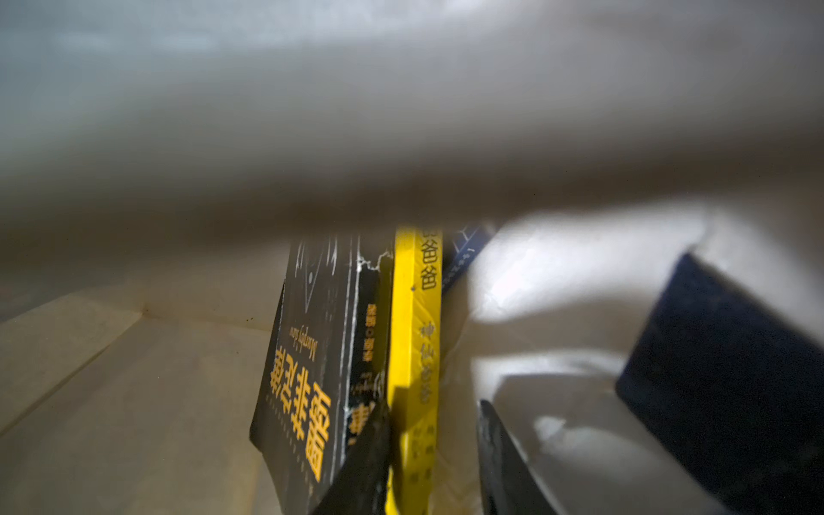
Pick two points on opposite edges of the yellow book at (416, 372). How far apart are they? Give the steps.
Real size ≈ 1.8 cm
Endpoints: (388, 371), (439, 373)
Size in the image = √((439 - 388)² + (373 - 371)²) = 51 px
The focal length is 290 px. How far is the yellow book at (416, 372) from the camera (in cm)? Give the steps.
Distance from the camera = focal length × real size / size in the image = 290 × 1.8 / 51 = 10.2 cm
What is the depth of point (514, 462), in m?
0.068
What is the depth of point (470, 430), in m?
0.107
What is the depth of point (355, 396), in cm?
10.4
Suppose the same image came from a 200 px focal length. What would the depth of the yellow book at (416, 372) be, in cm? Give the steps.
Distance from the camera = focal length × real size / size in the image = 200 × 1.8 / 51 = 7.1 cm
